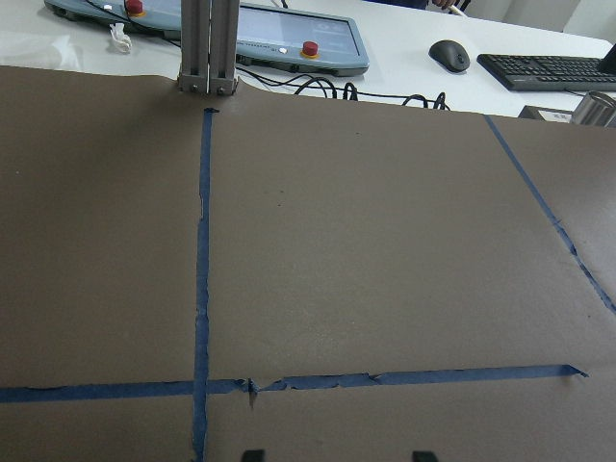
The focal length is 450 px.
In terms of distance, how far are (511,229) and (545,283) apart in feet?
0.243

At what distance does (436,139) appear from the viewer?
59.8 centimetres

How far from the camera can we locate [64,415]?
285 millimetres

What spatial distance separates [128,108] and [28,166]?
0.445ft

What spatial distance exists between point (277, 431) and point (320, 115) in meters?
0.403

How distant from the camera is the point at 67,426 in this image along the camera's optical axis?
281mm

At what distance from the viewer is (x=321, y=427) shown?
1.019 ft

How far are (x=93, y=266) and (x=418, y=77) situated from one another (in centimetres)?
79.5

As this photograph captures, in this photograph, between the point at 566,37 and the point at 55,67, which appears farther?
the point at 566,37

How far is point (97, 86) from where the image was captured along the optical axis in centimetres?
53.4

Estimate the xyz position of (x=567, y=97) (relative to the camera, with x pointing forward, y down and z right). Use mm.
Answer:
(1020, -310, 594)

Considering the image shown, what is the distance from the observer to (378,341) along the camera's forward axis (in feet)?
1.204

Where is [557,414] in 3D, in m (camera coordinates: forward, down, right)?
(0.352, 0.144, 0.198)

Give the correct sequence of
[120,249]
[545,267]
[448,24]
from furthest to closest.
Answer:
[448,24] → [545,267] → [120,249]

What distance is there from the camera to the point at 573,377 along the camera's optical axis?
0.379 m

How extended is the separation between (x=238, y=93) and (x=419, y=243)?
306mm

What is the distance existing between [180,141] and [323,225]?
0.620ft

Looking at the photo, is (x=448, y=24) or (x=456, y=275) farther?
(x=448, y=24)

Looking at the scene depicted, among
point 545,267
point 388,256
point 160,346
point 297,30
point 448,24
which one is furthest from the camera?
point 448,24

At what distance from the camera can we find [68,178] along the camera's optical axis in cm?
42.5

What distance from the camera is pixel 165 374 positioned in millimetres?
315

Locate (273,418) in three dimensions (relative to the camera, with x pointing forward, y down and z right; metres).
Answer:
(0.308, 0.128, -0.023)

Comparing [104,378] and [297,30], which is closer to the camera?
[104,378]
